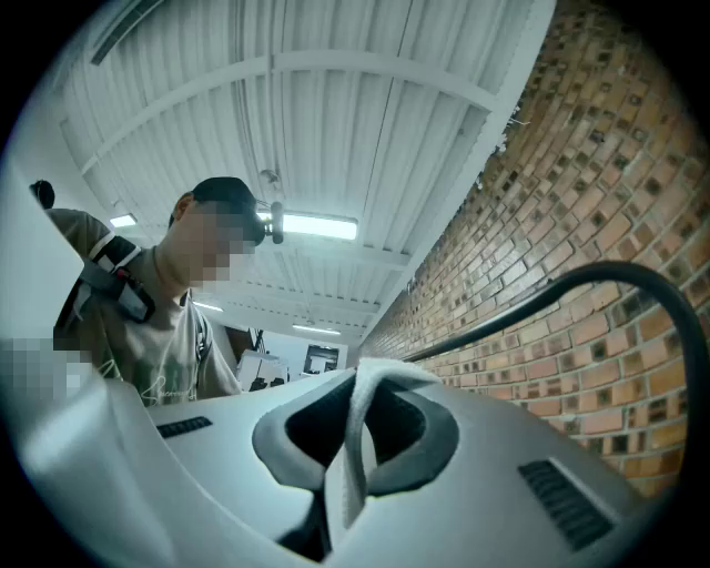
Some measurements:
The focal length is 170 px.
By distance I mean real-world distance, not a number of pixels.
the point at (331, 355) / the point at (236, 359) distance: 13.7 feet.
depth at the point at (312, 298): 10.3 feet.
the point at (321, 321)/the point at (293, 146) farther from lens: The point at (321, 321).
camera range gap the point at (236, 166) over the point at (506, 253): 1.9 feet.
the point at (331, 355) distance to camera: 15.7 feet.
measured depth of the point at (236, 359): 18.0 feet.
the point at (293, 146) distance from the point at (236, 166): 2.0 feet.
